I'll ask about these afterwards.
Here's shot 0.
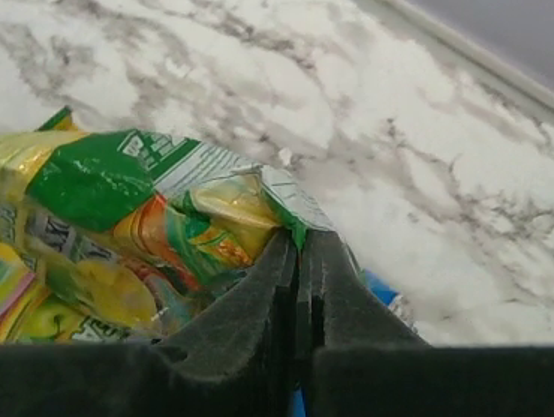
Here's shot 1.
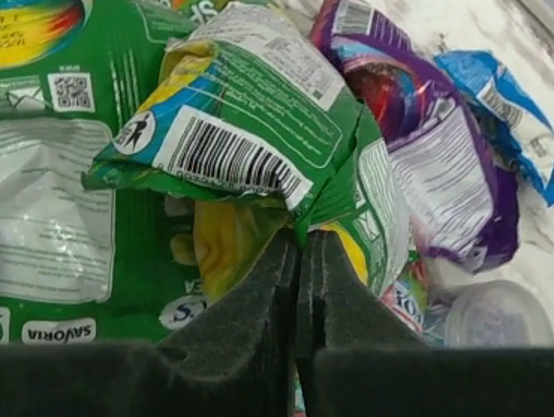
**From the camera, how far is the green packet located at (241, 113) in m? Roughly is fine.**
0.15 m.

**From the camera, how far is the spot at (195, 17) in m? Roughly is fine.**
0.25 m.

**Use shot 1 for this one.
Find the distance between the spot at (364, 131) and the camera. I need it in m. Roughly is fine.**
0.18 m.

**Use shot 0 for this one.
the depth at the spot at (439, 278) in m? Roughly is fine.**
0.36 m.

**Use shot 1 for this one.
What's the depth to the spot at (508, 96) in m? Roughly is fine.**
0.32 m.

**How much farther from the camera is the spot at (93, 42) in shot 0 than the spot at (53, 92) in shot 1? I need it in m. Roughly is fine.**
0.18 m.

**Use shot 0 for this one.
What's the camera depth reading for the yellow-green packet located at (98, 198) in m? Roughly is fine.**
0.15 m.

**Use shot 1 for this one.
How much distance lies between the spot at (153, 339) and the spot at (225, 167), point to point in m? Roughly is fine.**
0.08 m.

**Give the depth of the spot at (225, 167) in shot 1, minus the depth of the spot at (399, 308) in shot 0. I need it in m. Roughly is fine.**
-0.20 m.

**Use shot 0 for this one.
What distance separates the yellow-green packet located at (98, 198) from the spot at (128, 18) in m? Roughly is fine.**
0.25 m.

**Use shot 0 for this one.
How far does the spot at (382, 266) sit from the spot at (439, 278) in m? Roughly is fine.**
0.04 m.

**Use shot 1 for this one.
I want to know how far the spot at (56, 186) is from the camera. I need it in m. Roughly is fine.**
0.18 m.

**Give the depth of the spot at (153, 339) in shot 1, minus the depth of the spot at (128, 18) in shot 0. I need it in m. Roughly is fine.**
-0.16 m.

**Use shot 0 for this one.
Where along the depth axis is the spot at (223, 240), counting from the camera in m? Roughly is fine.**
0.14 m.

